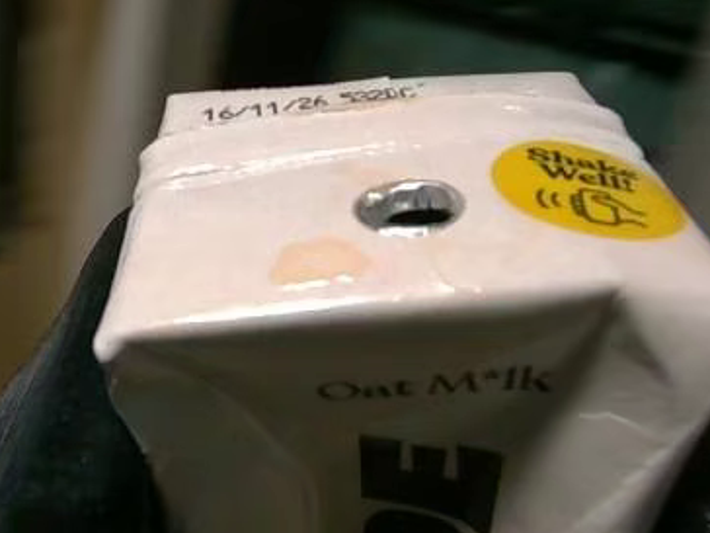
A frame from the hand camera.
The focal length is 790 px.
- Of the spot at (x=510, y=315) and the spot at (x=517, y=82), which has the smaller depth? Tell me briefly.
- The spot at (x=510, y=315), by the look of it.
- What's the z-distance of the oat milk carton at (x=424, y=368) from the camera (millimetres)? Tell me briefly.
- About 58 millimetres from the camera.
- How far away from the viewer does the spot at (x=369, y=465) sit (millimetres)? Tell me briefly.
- Estimated at 63 millimetres.
